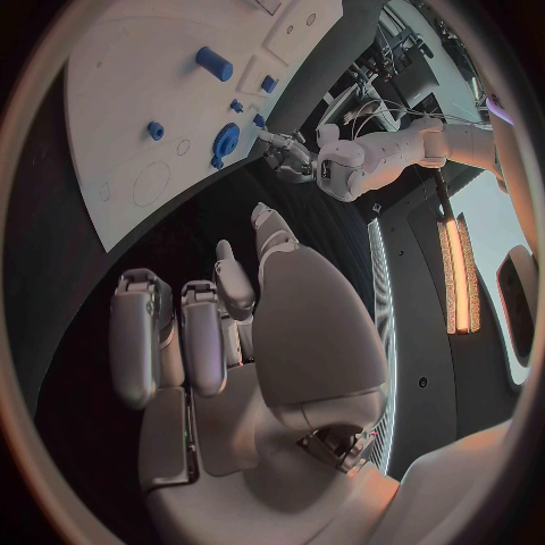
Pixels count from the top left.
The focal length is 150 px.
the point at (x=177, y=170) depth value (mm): 198
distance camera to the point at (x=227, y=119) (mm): 208
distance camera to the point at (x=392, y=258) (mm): 1571
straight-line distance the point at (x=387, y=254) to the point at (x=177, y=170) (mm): 2270
